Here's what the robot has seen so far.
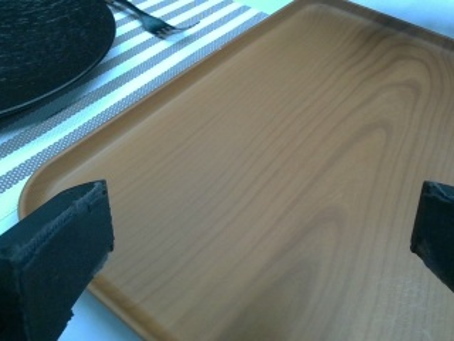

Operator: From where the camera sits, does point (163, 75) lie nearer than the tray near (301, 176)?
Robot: No.
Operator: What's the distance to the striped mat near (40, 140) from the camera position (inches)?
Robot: 7.7 in.
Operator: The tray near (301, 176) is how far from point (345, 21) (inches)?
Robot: 9.2 in.
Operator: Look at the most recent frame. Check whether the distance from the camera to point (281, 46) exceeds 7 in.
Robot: Yes.
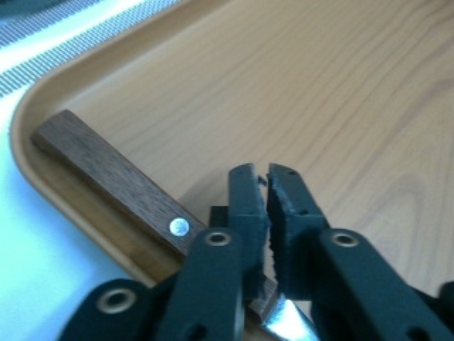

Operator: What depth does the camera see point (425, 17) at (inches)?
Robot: 8.6 in.
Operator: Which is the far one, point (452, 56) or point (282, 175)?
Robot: Point (452, 56).
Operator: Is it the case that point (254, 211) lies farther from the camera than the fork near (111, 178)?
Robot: No.
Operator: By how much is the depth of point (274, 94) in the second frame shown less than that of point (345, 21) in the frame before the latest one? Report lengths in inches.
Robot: 7.2 in.
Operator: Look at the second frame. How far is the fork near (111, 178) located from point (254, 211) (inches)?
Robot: 2.0 in.
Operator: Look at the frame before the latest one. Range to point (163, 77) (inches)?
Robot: 9.7 in.
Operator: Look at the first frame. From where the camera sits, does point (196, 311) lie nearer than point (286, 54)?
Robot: Yes.
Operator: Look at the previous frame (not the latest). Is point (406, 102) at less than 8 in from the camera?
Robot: No.
